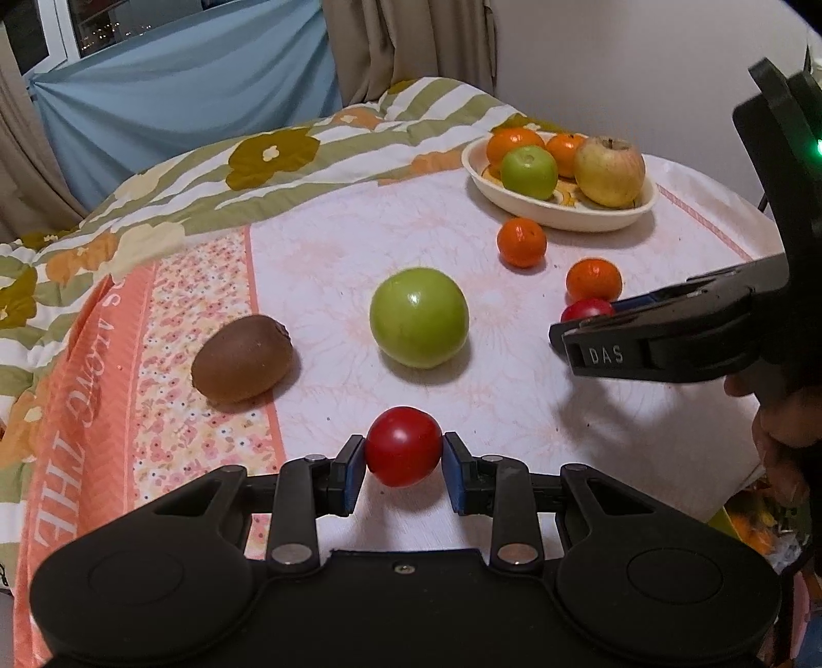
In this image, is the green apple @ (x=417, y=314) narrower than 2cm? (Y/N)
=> N.
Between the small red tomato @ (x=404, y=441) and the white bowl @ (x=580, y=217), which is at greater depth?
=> white bowl
